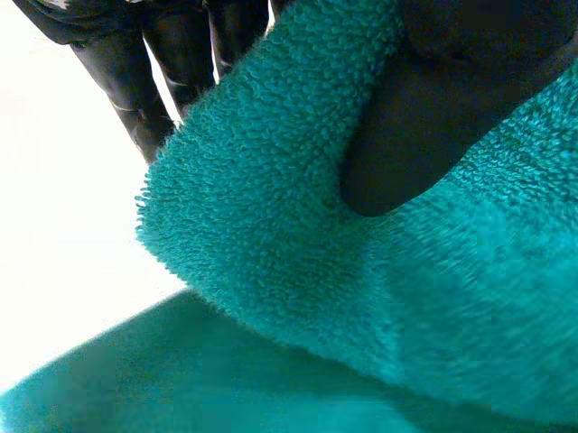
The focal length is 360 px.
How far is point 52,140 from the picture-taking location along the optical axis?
0.531 meters

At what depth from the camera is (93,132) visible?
22.52 inches

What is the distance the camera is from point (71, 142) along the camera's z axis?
552 mm

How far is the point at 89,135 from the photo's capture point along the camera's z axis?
0.568 metres

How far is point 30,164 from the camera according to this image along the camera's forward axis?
0.516m

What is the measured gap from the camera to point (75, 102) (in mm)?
543

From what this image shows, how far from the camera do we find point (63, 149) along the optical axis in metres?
0.545

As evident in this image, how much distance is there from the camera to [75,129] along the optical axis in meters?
0.551
